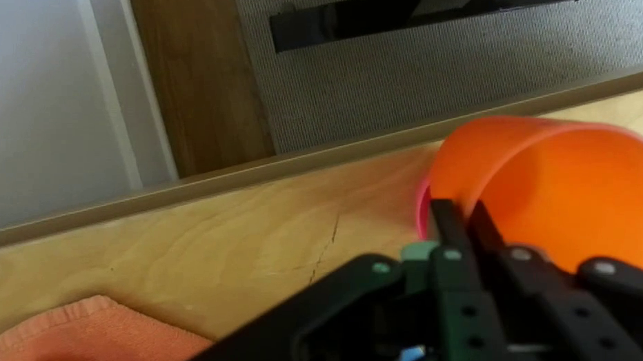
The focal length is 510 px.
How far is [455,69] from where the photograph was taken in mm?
1104

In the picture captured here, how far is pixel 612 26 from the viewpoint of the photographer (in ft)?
3.513

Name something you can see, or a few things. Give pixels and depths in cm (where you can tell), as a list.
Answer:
- orange cup (580,198): 21.7 cm
- pink cup (422,209)

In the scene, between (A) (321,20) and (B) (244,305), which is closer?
(B) (244,305)

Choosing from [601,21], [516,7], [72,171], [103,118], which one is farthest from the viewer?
[601,21]

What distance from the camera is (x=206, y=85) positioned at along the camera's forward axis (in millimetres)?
1158

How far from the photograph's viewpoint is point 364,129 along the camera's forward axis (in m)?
1.133

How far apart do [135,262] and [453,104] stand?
2.881 ft

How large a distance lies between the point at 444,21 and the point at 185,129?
61.7cm

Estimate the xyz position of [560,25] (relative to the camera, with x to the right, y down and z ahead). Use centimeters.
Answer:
(52.7, -34.4, 107.8)

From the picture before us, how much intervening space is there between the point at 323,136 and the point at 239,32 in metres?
0.295

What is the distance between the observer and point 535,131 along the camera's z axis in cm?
16.6

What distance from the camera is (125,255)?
38.3 centimetres

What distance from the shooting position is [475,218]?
0.151m

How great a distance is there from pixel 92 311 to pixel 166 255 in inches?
2.48

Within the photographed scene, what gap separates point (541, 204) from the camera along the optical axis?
23.5cm

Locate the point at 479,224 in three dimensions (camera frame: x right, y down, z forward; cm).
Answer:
(4.6, 1.3, 14.5)

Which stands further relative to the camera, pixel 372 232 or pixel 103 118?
pixel 103 118
